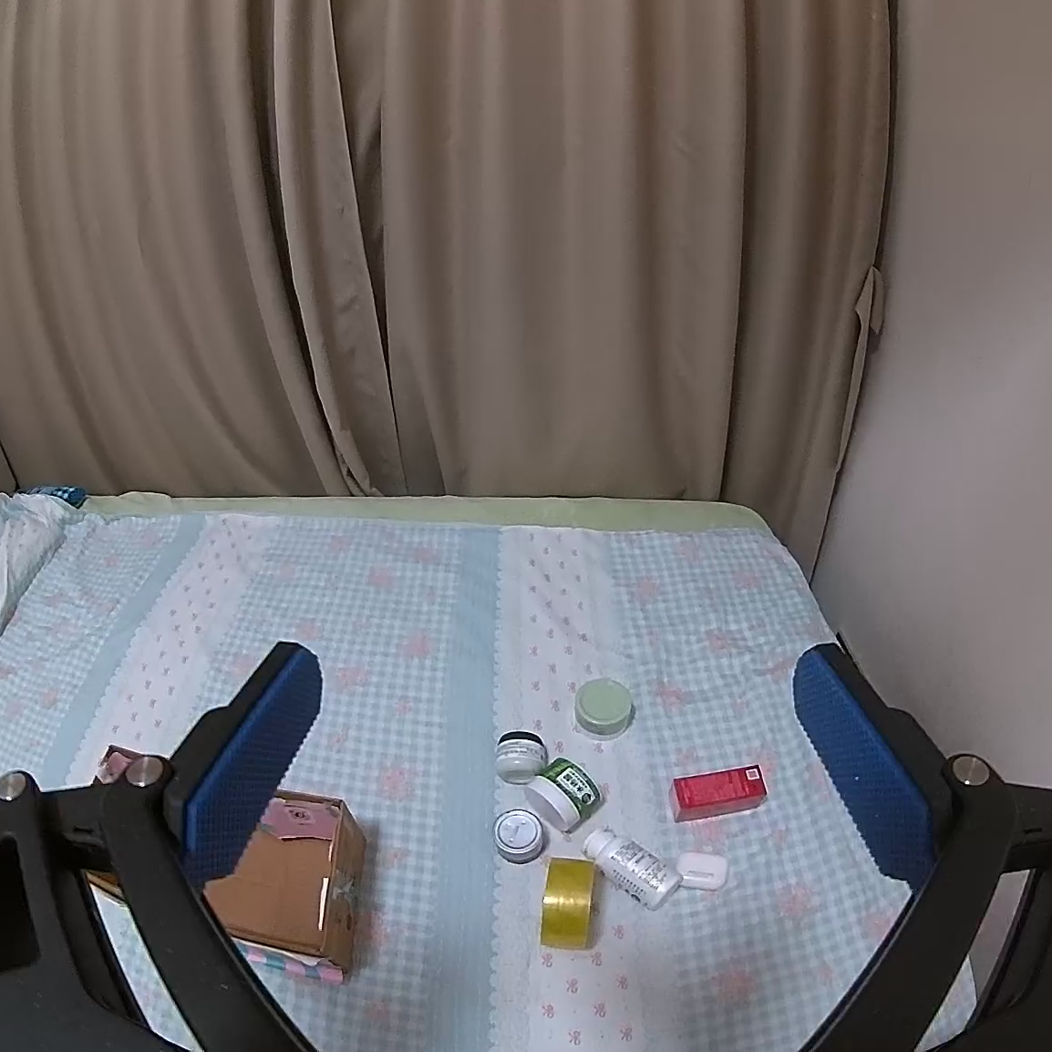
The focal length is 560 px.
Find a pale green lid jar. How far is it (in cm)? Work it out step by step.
Location: (604, 706)
Edges: (573, 708), (634, 708)
Apparent size = 634 − 573 = 61 px
Actual size ≈ 7.2 cm
Depth = focal length × actual size ÷ apparent size = 560 × 7.2 ÷ 61 = 66.1 cm
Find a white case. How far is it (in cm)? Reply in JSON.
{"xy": [702, 871], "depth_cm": 47.5}
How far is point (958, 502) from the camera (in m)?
0.662
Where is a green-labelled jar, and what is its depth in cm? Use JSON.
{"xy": [565, 793], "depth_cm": 51.4}
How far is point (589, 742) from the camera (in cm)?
63.0
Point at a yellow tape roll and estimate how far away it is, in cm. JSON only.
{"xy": [570, 902], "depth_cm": 38.6}
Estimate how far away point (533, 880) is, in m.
0.480
